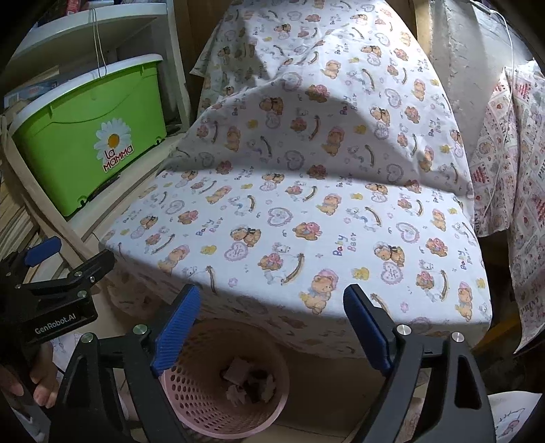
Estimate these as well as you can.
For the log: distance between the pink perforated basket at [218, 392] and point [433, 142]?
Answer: 72.6 cm
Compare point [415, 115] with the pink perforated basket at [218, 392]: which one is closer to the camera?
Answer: point [415, 115]
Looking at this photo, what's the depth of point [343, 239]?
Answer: 22.6 cm
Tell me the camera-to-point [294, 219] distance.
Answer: 25.7 cm
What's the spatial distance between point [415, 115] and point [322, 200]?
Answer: 22.4 cm
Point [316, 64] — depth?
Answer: 24.0 cm
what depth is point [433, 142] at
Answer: 24.8 cm
